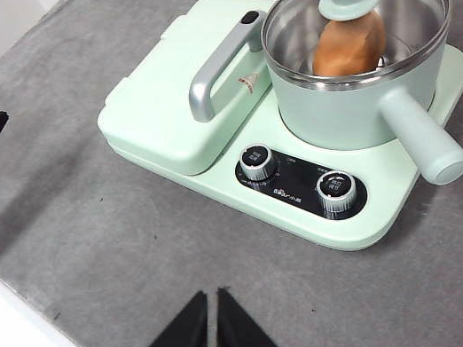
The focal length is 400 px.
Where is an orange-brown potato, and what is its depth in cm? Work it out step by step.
Location: (351, 45)
Endpoints: (315, 52), (385, 38)
Span in the image = sqrt((385 - 315)^2 + (52 - 38)^2) = 71 px
True span ≈ 6.2 cm
Distance from the camera = focal length * true span / span in the image = 400 * 6.2 / 71 = 34.9 cm
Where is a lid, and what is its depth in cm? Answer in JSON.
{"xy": [146, 121], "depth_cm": 45.6}
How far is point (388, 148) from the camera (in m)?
0.377
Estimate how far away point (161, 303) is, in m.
0.427
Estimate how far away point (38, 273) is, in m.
0.501
